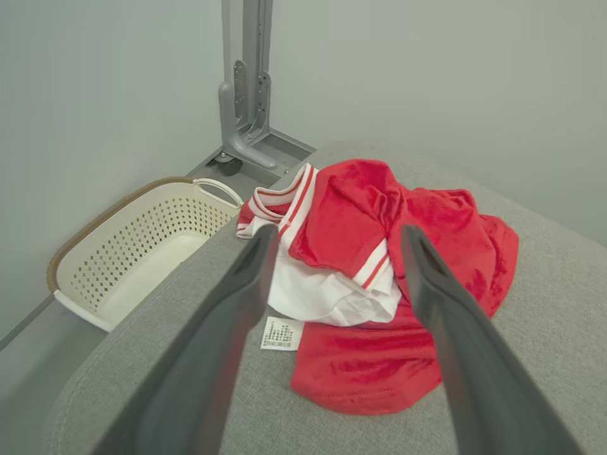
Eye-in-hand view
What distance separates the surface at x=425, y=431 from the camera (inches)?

Around 8.3 inches.

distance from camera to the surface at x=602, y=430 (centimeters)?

The surface at x=602, y=430 sits about 21.2 centimeters away.

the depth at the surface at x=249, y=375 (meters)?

The camera is 0.227 meters from the surface at x=249, y=375.

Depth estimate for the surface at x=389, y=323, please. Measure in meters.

About 0.226 meters.

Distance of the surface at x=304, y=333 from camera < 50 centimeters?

Yes

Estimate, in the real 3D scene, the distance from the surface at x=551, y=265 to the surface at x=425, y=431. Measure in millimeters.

235 millimeters

